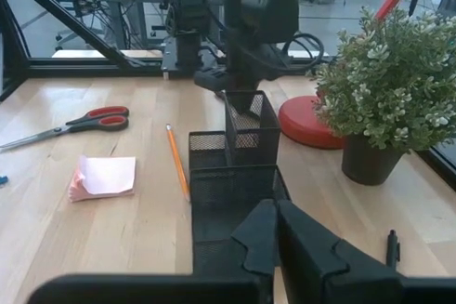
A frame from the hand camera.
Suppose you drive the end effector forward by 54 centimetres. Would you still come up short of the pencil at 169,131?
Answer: No.
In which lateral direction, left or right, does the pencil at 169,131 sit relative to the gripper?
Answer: left
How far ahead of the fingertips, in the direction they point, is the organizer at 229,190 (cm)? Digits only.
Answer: 23.3
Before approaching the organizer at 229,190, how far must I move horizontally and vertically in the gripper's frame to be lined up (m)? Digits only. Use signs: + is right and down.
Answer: [-0.029, 0.098]
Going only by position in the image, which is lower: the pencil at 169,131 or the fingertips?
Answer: The fingertips.
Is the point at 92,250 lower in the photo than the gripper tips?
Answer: Yes.
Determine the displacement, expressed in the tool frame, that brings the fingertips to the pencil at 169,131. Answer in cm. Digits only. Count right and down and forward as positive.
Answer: [-13.6, 6.4, 38.7]
